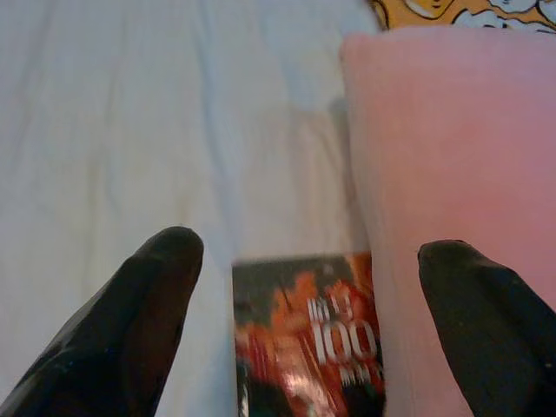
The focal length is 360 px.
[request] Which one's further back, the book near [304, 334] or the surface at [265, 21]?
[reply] The surface at [265, 21]
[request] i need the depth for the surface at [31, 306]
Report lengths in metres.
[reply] Around 0.241 m
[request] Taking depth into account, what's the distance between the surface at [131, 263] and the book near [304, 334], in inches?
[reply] Around 7.1 in
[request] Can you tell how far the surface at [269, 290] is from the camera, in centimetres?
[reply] Around 25.1 cm
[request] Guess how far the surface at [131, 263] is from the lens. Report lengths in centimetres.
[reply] Around 7.5 cm
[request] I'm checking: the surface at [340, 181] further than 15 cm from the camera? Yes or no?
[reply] Yes
